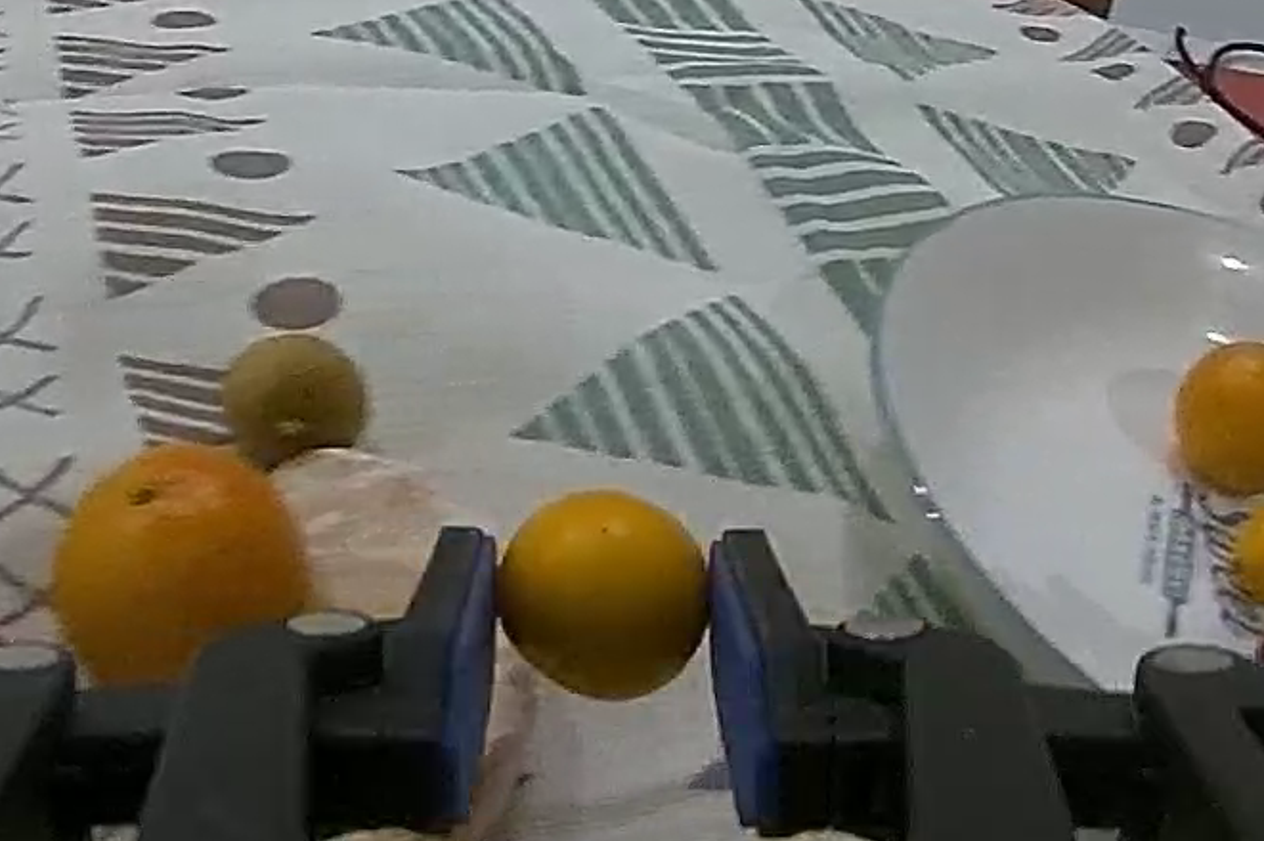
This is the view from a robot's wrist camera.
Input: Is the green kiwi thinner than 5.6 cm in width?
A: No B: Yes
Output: B
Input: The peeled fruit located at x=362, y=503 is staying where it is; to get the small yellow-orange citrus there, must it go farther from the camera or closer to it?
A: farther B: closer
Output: A
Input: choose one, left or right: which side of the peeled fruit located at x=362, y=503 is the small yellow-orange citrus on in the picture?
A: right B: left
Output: A
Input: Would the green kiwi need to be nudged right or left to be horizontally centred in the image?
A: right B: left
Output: A
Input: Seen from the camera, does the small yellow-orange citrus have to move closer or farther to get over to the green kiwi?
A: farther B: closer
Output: A
